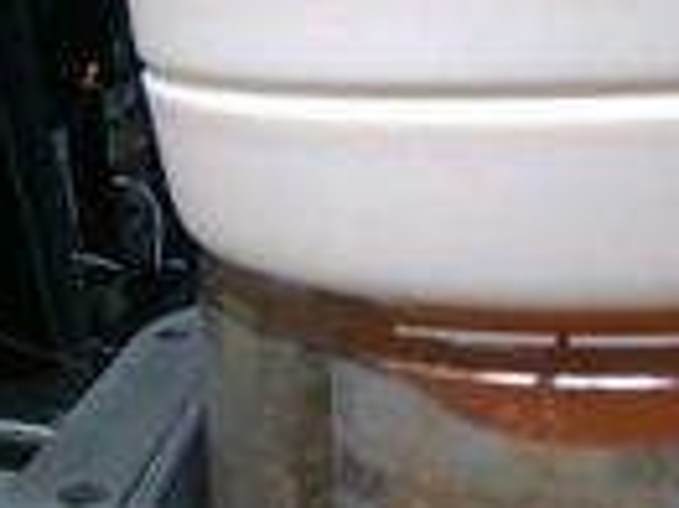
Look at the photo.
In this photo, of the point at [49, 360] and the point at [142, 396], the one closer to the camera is the point at [142, 396].
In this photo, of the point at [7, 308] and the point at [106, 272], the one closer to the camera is the point at [7, 308].
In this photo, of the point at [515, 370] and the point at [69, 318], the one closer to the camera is the point at [515, 370].
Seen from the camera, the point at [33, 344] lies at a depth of 170 cm.
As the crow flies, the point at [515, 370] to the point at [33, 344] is 170 cm.
